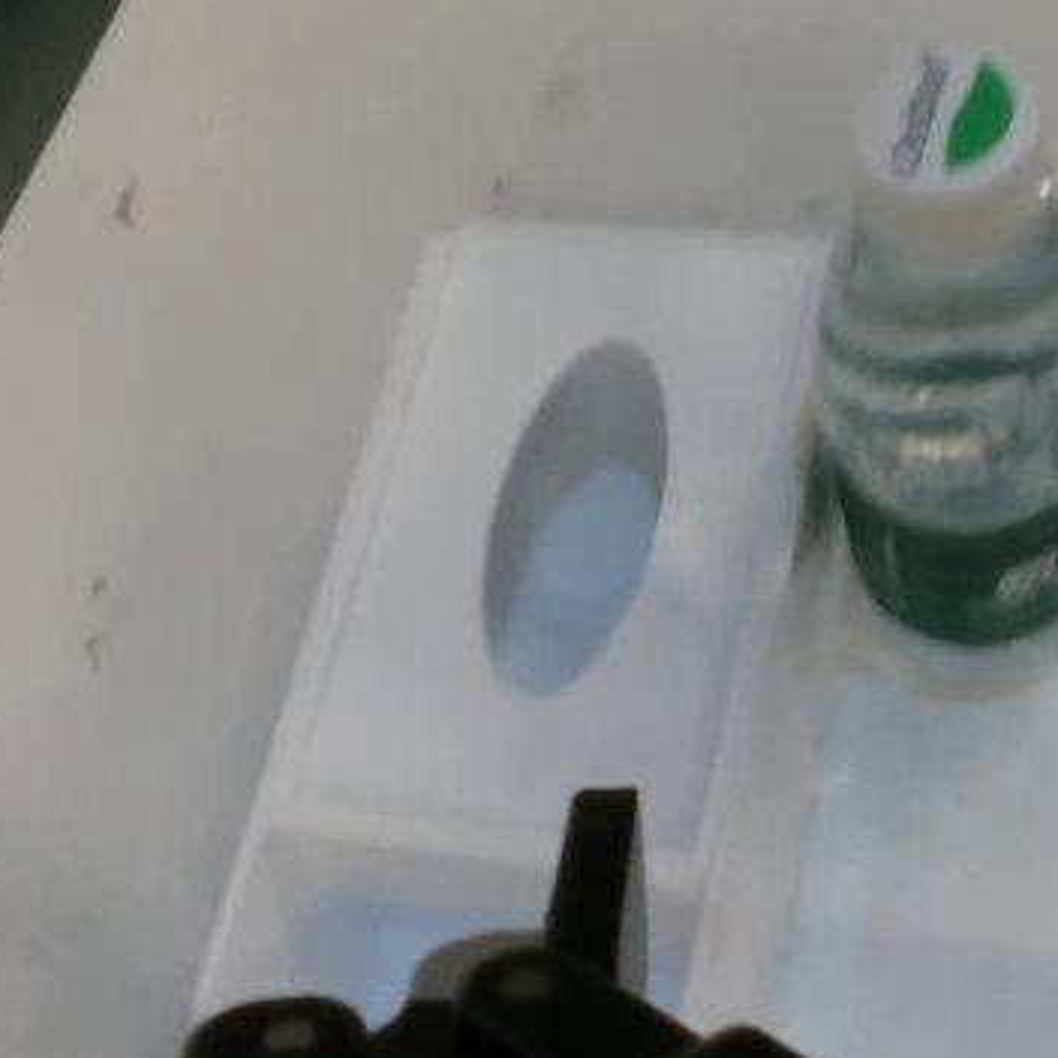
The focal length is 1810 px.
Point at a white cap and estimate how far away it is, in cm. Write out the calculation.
Pixel: (954, 175)
Opposite edges: (951, 49), (951, 266)
Apparent size = 266 - 49 = 217 px
Actual size: about 3.6 cm
Depth = focal length * actual size / apparent size = 1810 * 3.6 / 217 = 30.0 cm
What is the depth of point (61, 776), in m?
0.507
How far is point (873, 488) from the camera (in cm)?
37.5
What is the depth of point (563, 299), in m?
0.445
